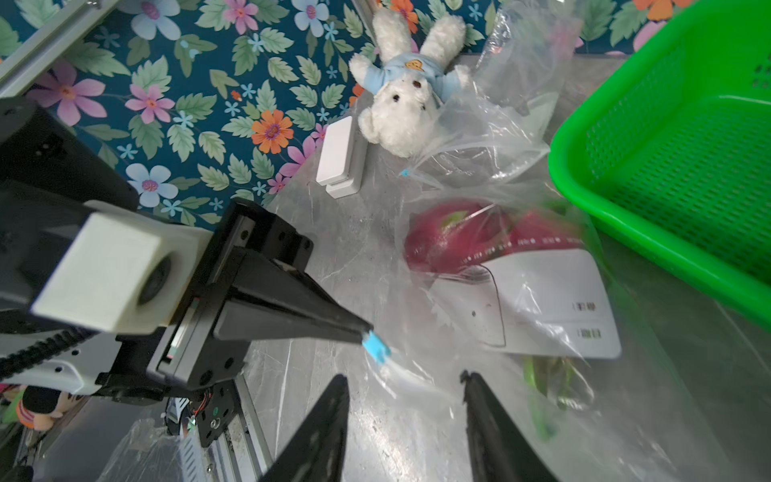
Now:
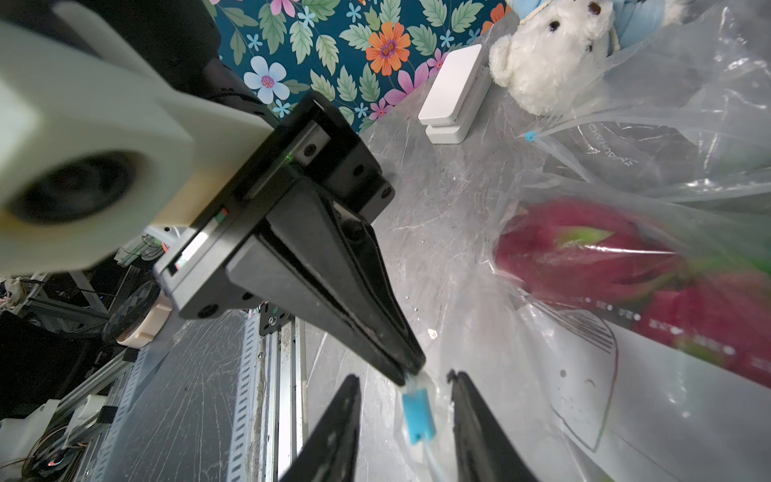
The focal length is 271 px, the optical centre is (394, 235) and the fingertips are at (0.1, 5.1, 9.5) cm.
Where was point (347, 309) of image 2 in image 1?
[309, 314]
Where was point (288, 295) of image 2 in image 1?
[266, 327]
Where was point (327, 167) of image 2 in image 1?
[259, 242]
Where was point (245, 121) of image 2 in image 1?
[200, 230]
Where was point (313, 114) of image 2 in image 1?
[239, 211]
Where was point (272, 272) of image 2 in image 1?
[250, 318]
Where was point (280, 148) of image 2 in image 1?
[223, 241]
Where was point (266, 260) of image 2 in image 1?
[243, 312]
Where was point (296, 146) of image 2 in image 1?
[234, 236]
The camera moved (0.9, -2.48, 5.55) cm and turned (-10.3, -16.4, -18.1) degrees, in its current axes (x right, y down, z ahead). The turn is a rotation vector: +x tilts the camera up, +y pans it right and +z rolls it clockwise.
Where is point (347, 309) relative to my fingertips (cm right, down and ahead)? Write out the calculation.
Match in image 1: (309, 314)
Lens distortion: small
Without the rotation = (309, 314) rotated by (10.3, 16.4, 18.1) degrees = (378, 245)
Shift in y = 245 − 309 = -64 px
Pixels from centre = 245 − 235 = 10 px
Depth = (focal length × move down − pixels from centre × move ahead) / shift = (271 × (-2.48) − 10 × 5.55) / (-64) = (-672.08 − 55.5) / (-64) = -727.58 / (-64) = 11.4 cm
Right of the camera ≈ -2.0 cm
Down from the camera ≈ 2.9 cm
From the fingertips = (right, down, depth) − fingertips = (-2.0, 2.9, 11.4) − (0.1, 5.1, 9.5) = (-2.1, -2.2, 1.9) cm
Is that point where the fingertips would close? no
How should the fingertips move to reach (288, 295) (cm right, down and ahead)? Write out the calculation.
Match in image 1: (266, 327)
Lens distortion: small
Without the rotation = (266, 327) rotated by (10.3, 16.4, 18.1) degrees = (341, 243)
Shift in x = 341 − 288 = 53 px
Pixels from centre = 341 − 394 = -53 px
Depth = (focal length × move right − pixels from centre × move ahead) / shift = (271 × 0.9 − (-53) × 5.55) / 53 = (243.9 − (-294.15)) / 53 = 538.05 / 53 = 10.2 cm
Right of the camera ≈ -4.0 cm
Down from the camera ≈ 2.1 cm
From the fingertips = (right, down, depth) − fingertips = (-4.0, 2.1, 10.2) − (0.1, 5.1, 9.5) = (-4.1, -3.0, 0.7) cm
Is that point where the fingertips would close? no
